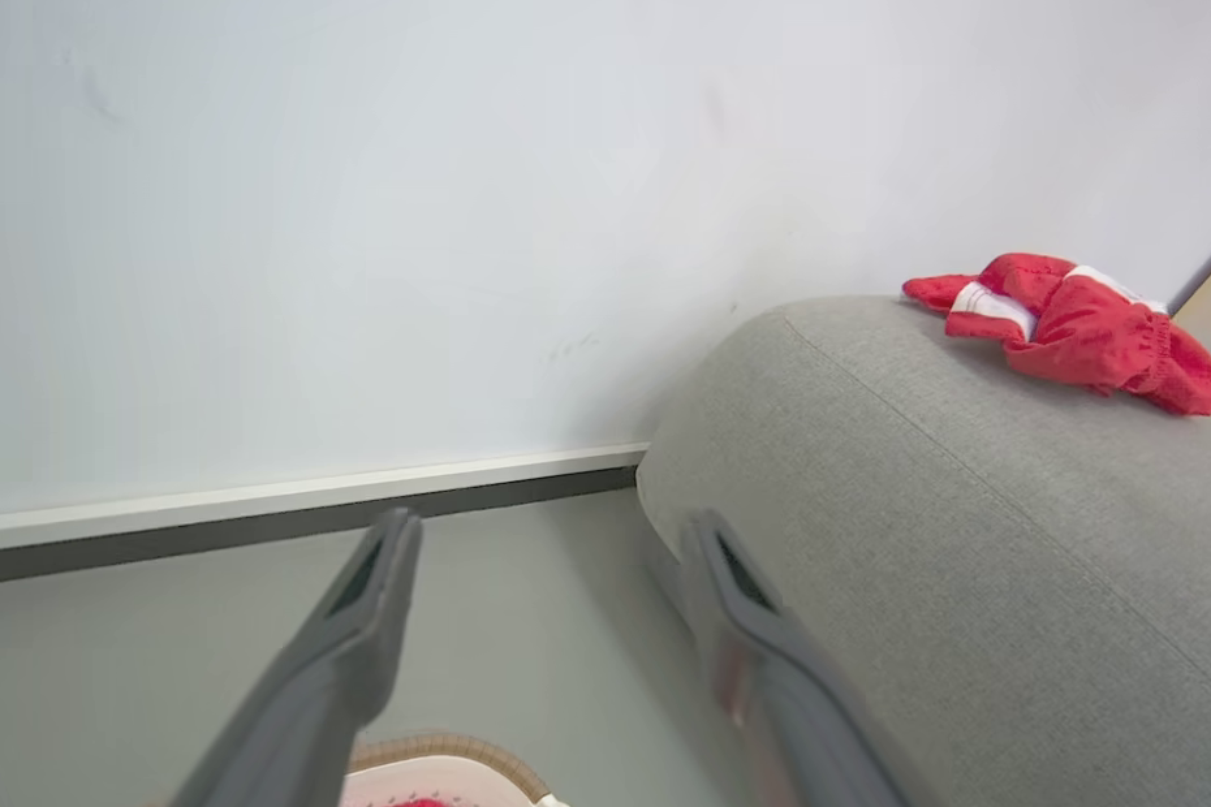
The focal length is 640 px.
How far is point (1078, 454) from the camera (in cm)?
39.4
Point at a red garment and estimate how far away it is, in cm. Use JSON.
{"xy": [1097, 337], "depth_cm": 39.8}
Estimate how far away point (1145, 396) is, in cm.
45.6
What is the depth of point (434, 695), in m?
0.539
